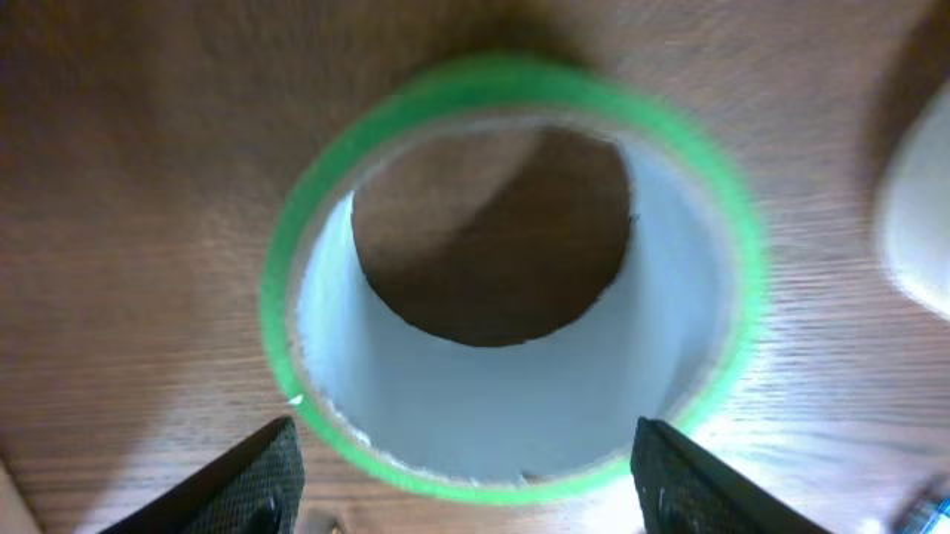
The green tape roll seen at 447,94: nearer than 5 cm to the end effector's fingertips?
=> Nope
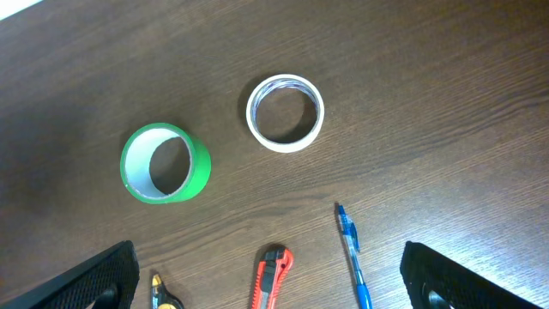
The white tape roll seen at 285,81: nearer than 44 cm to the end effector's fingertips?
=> Yep
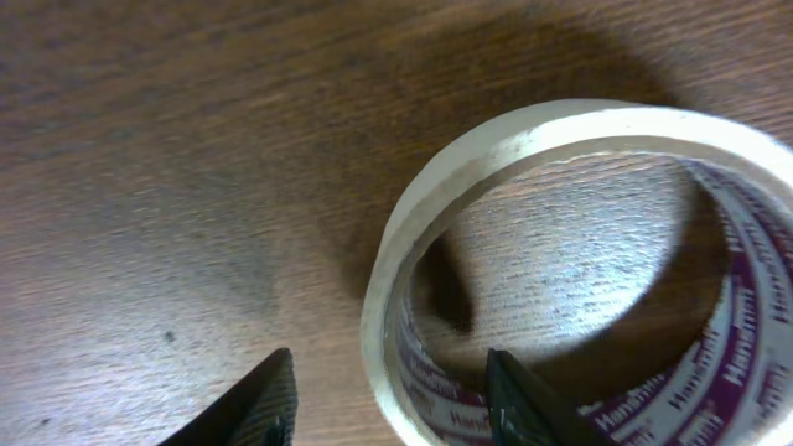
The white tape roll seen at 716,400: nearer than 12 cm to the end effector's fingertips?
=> Yep
